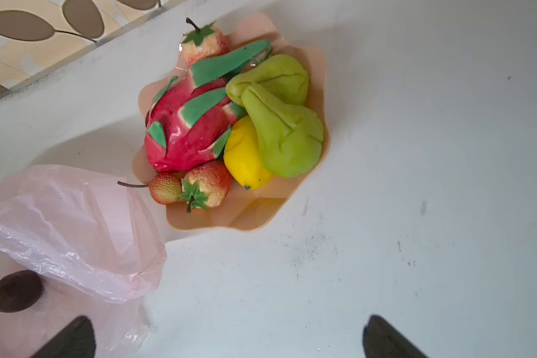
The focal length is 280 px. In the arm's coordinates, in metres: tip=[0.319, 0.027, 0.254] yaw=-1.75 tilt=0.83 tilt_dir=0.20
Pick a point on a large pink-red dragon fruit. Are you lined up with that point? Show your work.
Large pink-red dragon fruit: pixel (186, 136)
Going straight down, the gripper lands at: (308, 282)
Gap right in the image ≈ -0.104 m
Gap up in the image ≈ 0.143 m
Image right, in the arm's axes = (cos(yaw), sin(yaw)) = (cos(-1.75), sin(-1.75)) = (-0.178, -0.984)
Image up, in the arm's axes = (-sin(yaw), cos(yaw)) = (0.984, -0.178)
Move = gap right * image right + gap up * image up = -0.104 * (-0.178, -0.984) + 0.143 * (0.984, -0.178) = (0.159, 0.077) m
Target = tip + move = (0.319, 0.027) + (0.159, 0.077) = (0.478, 0.104) m
Distance to move = sqrt(0.159^2 + 0.077^2) = 0.177 m
Lined up (within 0.02 m)? 0.177 >= 0.02, so no
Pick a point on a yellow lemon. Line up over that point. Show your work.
Yellow lemon: pixel (245, 160)
Going straight down, the gripper lands at: (308, 282)
Gap right in the image ≈ -0.046 m
Gap up in the image ≈ 0.116 m
Image right, in the arm's axes = (cos(yaw), sin(yaw)) = (cos(-1.75), sin(-1.75)) = (-0.178, -0.984)
Image up, in the arm's axes = (-sin(yaw), cos(yaw)) = (0.984, -0.178)
Move = gap right * image right + gap up * image up = -0.046 * (-0.178, -0.984) + 0.116 * (0.984, -0.178) = (0.122, 0.025) m
Target = tip + move = (0.319, 0.027) + (0.122, 0.025) = (0.441, 0.052) m
Distance to move = sqrt(0.122^2 + 0.025^2) = 0.125 m
Lined up already (within 0.02 m)? 0.125 >= 0.02, so no
